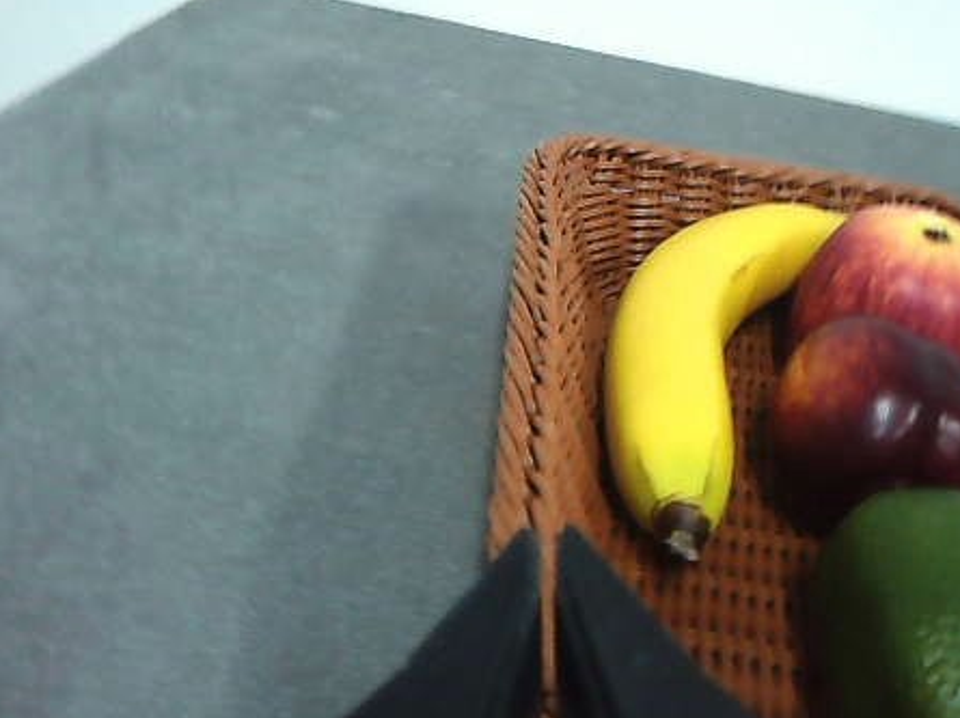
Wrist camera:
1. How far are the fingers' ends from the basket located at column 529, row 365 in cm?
roughly 13.3 centimeters
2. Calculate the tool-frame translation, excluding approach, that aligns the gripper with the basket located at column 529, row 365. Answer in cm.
0.6 centimeters to the left, 2.9 centimeters down
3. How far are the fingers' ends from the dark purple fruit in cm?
roughly 17.5 centimeters
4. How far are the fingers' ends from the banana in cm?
roughly 17.5 centimeters
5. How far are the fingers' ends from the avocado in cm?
roughly 12.4 centimeters
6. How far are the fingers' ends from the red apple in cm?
roughly 22.9 centimeters
